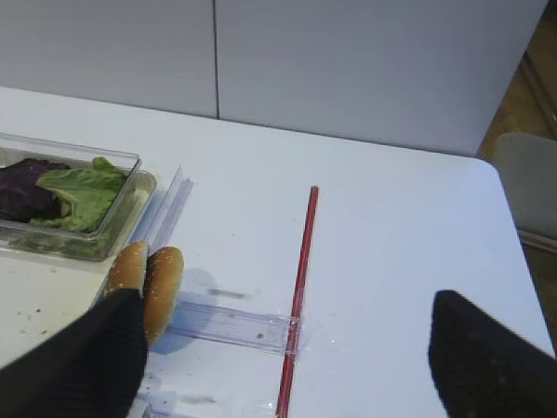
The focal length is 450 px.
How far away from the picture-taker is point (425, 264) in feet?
1.76

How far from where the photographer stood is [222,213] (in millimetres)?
569

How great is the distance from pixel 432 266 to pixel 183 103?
0.43 metres

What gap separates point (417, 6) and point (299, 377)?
1.455 ft

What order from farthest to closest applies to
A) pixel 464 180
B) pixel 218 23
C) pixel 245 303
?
pixel 464 180
pixel 218 23
pixel 245 303

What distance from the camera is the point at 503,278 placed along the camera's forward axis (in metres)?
0.53

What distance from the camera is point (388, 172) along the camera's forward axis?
2.134 feet

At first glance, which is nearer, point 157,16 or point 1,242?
point 1,242

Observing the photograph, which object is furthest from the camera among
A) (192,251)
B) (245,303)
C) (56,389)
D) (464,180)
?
(464,180)

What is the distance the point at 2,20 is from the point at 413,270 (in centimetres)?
64.7

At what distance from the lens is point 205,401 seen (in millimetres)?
409

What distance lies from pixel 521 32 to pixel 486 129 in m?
0.15

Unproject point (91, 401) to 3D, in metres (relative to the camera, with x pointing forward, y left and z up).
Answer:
(0.093, 0.037, -0.038)

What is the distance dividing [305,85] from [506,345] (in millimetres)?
591

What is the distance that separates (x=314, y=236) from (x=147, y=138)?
29.2 centimetres

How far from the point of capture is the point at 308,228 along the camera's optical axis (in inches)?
22.14

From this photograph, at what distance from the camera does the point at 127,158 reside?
0.56m

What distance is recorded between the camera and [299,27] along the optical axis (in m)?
0.58

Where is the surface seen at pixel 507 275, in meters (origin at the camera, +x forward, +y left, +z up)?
(0.534, -0.269, -0.078)

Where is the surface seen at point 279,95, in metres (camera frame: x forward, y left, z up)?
(0.662, -0.001, 0.167)

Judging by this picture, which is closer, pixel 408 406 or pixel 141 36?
pixel 408 406

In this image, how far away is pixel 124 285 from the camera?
379 mm

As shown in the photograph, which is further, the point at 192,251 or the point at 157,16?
the point at 157,16
